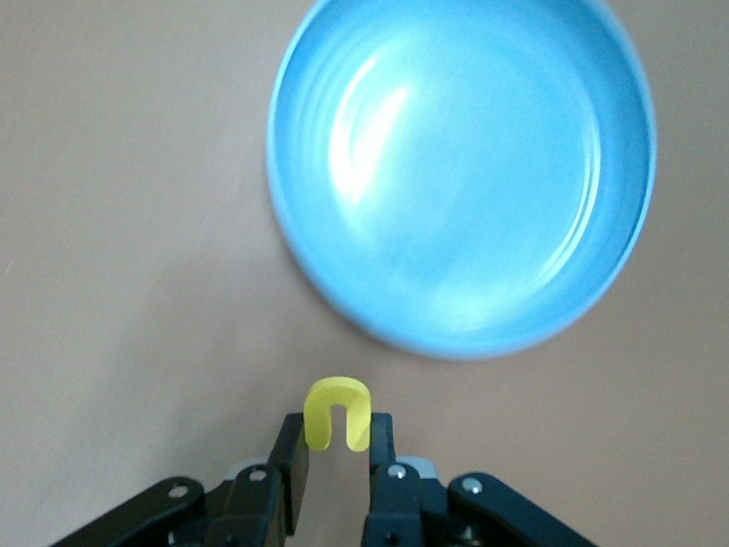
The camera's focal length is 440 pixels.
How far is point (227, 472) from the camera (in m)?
0.224
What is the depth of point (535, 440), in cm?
25.2
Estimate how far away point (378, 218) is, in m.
0.224
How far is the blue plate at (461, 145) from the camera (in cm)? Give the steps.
Real size ≈ 19.3 cm
Opposite edges: (270, 178), (652, 178)
Size in pixels = 652 − 270 = 382 px
Depth = focal length × real size ÷ size in pixels = 440 × 19.3 ÷ 382 = 22.2 cm
